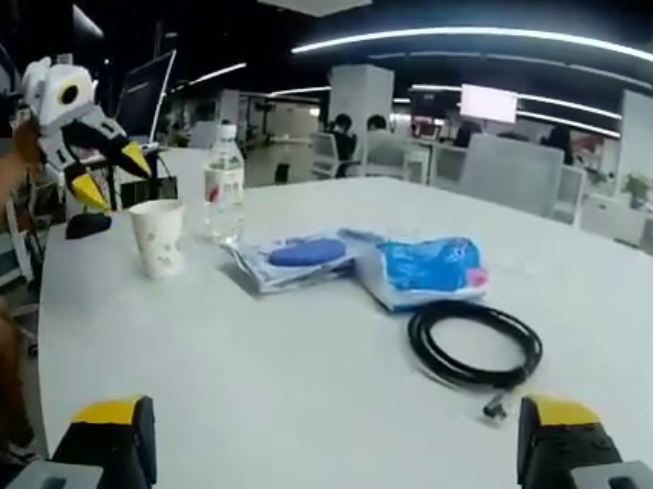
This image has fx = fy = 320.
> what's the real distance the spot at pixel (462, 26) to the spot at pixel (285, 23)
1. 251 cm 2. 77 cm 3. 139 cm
1. 251 cm
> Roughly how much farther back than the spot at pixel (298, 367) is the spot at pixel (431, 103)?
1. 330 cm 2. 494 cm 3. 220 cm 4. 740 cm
1. 330 cm
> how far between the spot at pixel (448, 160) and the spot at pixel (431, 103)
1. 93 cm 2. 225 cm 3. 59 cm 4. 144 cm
4. 144 cm
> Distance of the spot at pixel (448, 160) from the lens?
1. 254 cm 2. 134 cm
1. 254 cm
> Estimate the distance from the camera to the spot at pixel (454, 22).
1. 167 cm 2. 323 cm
2. 323 cm
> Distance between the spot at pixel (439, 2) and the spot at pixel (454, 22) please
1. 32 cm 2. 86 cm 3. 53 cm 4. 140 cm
3. 53 cm
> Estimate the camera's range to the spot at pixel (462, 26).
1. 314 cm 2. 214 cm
1. 314 cm
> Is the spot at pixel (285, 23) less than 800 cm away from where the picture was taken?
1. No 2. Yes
2. Yes
